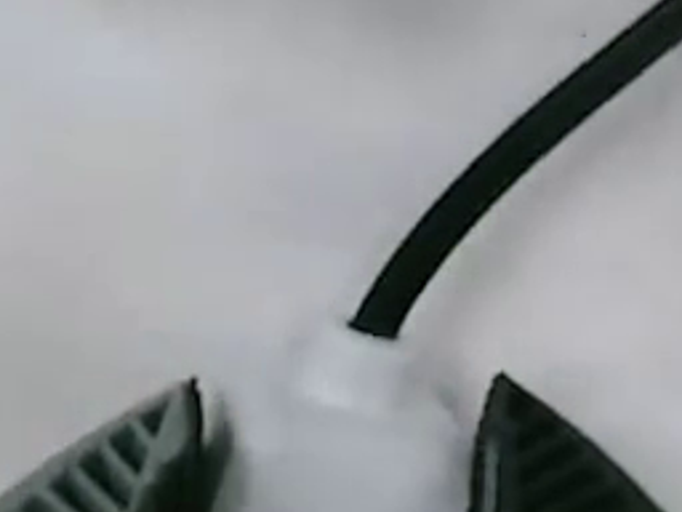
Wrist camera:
### How far into the scene is the spot at pixel (408, 153), counting from the camera?
A: 257 millimetres
B: 127 millimetres
B

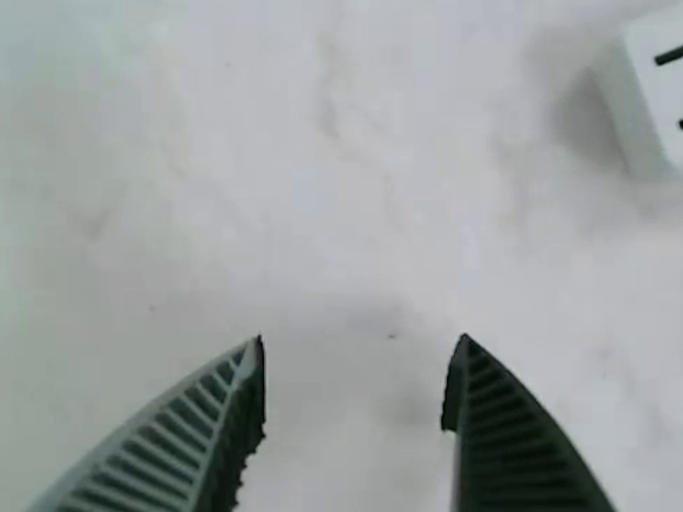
### How far into the scene is the spot at pixel (73, 191), counting from the camera?
A: 162 millimetres
B: 274 millimetres
C: 96 millimetres
D: 462 millimetres
A

